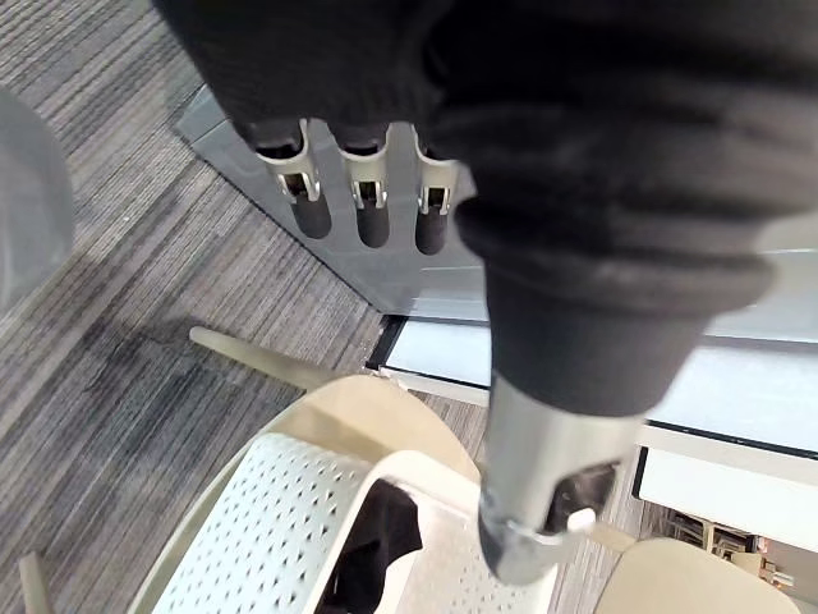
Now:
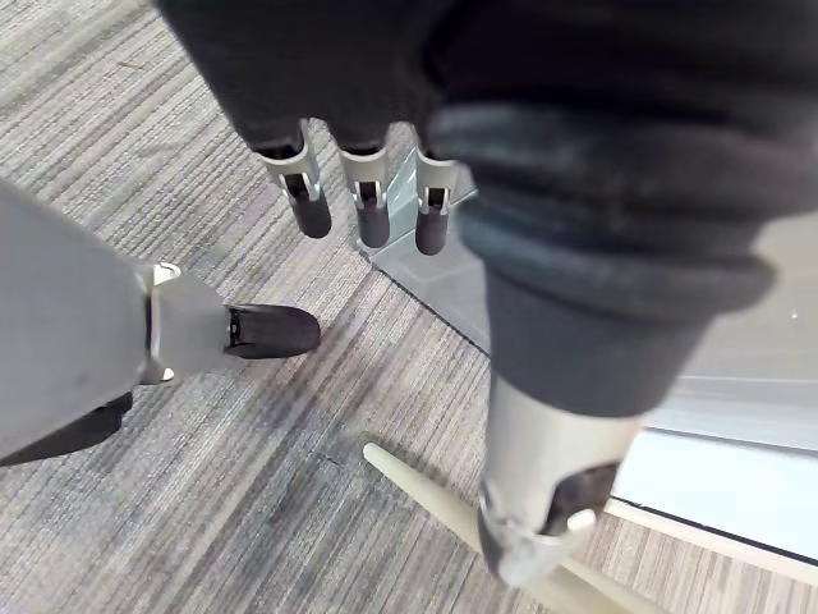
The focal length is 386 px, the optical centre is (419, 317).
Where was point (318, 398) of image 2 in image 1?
[138, 280]
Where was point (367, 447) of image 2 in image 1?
[194, 329]
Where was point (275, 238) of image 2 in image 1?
[81, 108]
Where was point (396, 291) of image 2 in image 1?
[223, 184]
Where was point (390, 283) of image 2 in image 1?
[216, 175]
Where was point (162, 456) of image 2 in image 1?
out of view
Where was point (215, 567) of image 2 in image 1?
[31, 430]
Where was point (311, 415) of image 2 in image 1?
[130, 295]
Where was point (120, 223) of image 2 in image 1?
out of view
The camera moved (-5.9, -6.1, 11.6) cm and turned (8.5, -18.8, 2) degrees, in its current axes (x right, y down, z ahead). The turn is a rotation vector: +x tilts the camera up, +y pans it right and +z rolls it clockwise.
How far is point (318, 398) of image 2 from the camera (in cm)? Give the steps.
Match in image 1: (138, 280)
Lens distortion: small
With the camera's turn undone = (138, 280) rotated by (-8.5, 18.8, -2) degrees = (299, 345)
Parallax in y = 345 − 398 = -53 px
Pixels from centre = 345 − 317 = 28 px
Depth = (focal length × move down − pixels from centre × move ahead) ÷ parallax = (386 × (-6.1) − 28 × 11.6) ÷ (-53) = (-2354.6 − 324.8) ÷ (-53) = -2679.4 ÷ (-53) = 50.6 cm
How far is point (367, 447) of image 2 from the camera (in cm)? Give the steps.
Match in image 1: (194, 329)
Lens distortion: small
With the camera's turn undone = (194, 329) rotated by (-8.5, 18.8, -2) degrees = (340, 388)
Parallax in y = 388 − 447 = -59 px
Pixels from centre = 388 − 317 = 71 px
Depth = (focal length × move down − pixels from centre × move ahead) ÷ parallax = (386 × (-6.1) − 71 × 11.6) ÷ (-59) = (-2354.6 − 823.6) ÷ (-59) = -3178.2 ÷ (-59) = 53.9 cm
